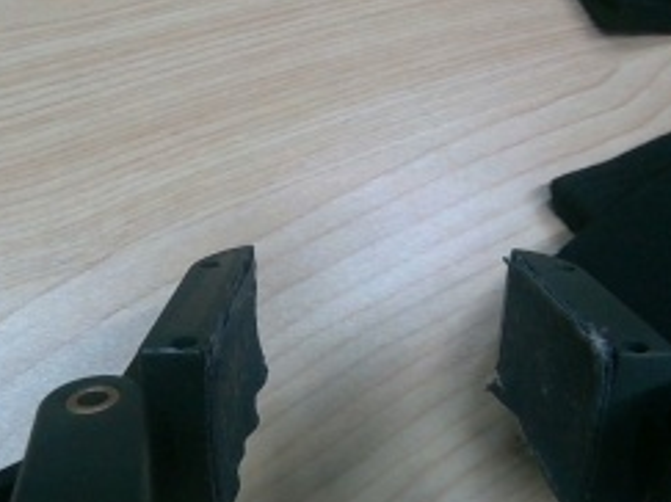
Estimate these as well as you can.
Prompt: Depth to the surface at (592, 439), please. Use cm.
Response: around 8 cm

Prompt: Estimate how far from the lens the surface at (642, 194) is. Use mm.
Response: around 160 mm

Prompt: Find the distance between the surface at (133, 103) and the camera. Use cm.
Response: around 16 cm

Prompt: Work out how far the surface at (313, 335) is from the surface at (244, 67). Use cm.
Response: around 8 cm

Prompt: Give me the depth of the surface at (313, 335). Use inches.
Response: around 5 in

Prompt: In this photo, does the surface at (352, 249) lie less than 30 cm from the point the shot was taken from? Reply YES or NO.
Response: YES

